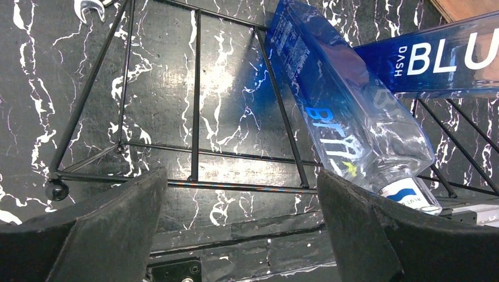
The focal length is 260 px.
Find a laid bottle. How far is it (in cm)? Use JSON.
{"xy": [369, 139], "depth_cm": 17.9}
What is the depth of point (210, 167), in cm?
37.5
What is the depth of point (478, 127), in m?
0.540
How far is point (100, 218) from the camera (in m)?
0.083
